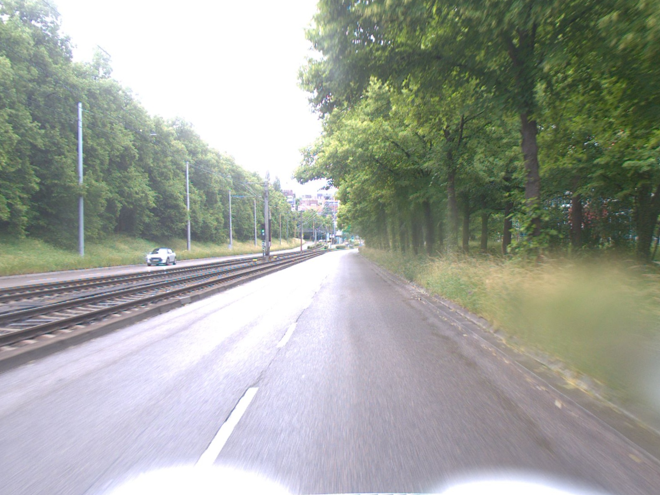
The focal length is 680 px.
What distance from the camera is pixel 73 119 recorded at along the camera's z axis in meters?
50.8

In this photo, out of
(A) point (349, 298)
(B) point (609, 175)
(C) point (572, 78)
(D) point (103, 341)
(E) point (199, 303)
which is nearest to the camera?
(D) point (103, 341)

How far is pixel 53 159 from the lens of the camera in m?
49.3

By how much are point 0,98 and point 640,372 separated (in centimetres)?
4433

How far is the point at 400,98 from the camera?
15.7 meters

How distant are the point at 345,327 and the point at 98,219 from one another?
45317 mm

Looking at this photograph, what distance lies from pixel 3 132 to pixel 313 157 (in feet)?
63.5

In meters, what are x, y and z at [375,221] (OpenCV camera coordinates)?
(4.47, -2.44, 66.14)

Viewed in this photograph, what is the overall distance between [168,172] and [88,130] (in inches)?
937

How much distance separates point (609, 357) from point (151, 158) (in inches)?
2782

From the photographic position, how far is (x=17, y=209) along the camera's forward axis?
42.6 meters

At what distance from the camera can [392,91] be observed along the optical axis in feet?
50.8

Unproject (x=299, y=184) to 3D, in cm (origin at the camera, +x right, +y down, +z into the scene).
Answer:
(-139, -276, 3103)

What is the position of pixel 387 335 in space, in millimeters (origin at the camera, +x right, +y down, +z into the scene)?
(969, 1408, 11331)

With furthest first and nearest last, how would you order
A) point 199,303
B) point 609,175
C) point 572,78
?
1. point 609,175
2. point 199,303
3. point 572,78

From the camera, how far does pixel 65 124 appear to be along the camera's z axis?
50320mm

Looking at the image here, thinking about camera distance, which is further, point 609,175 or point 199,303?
point 609,175

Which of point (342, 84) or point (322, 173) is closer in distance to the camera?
point (342, 84)

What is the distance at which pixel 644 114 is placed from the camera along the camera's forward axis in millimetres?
12251

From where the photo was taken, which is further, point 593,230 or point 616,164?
point 593,230

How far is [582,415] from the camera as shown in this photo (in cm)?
606

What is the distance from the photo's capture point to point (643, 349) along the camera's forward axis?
17.8 feet

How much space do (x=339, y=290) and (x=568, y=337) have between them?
1474cm
